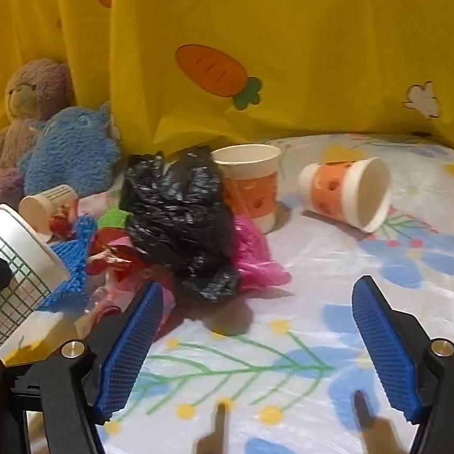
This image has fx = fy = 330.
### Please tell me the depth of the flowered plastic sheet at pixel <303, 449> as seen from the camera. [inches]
The flowered plastic sheet at pixel <303, 449> sits about 5.2 in away.

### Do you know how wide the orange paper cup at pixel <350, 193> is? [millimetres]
57 mm wide.

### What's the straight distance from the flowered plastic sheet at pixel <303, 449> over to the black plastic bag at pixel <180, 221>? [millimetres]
155 mm

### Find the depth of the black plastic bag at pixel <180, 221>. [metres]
It's roughly 0.204 m from the lens.

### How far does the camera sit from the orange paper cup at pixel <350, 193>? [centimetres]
I'd estimate 27.9 cm.

